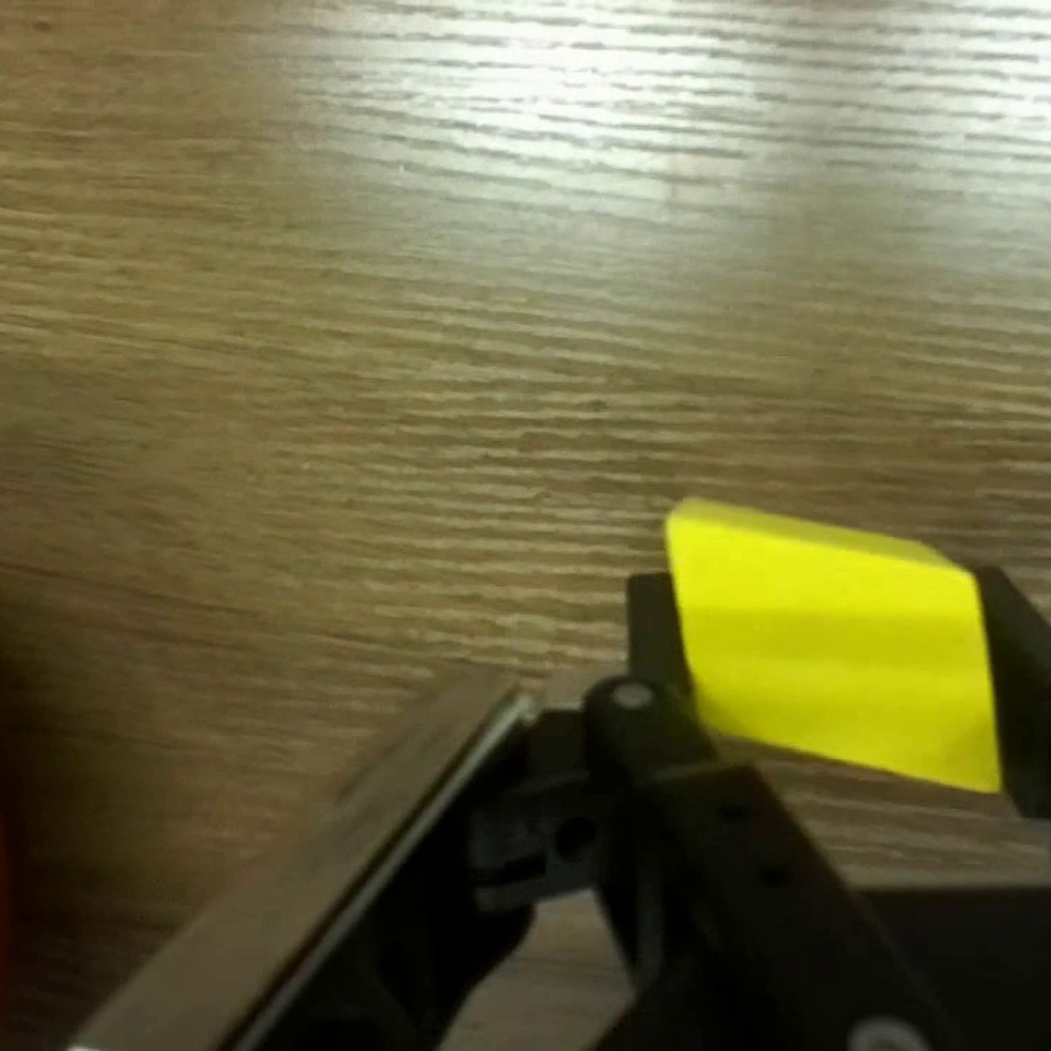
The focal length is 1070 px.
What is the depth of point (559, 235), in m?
0.188
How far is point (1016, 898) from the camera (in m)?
0.095
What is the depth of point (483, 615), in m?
0.197
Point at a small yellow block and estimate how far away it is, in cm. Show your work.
Location: (840, 644)
Edges: (678, 613), (990, 675)
Span in pixels = sqrt((990 - 678)^2 + (675 - 613)^2) = 318 px
Real span: about 4.3 cm
Depth = focal length * real span / span in pixels = 1070 * 4.3 / 318 = 14.5 cm
